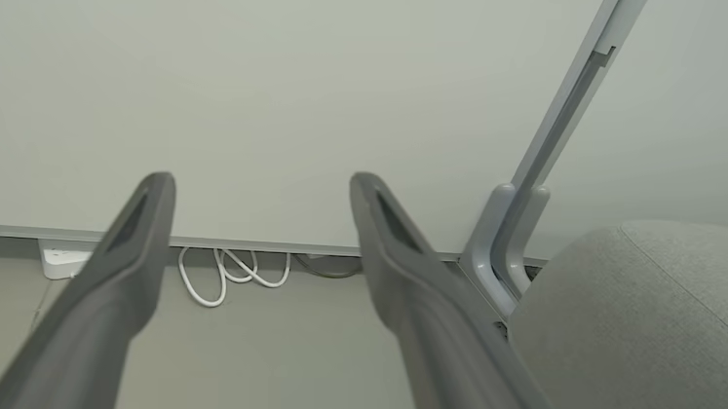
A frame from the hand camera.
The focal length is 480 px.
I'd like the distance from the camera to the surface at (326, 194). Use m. Approximately 0.778 metres.
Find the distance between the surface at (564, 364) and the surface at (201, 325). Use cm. roughly 48.7 centimetres
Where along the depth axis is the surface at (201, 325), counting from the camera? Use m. About 0.712 metres from the camera.
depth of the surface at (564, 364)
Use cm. Around 63.9 centimetres.
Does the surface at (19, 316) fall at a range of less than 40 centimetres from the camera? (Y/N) N
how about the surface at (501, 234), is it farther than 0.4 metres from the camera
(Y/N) Y
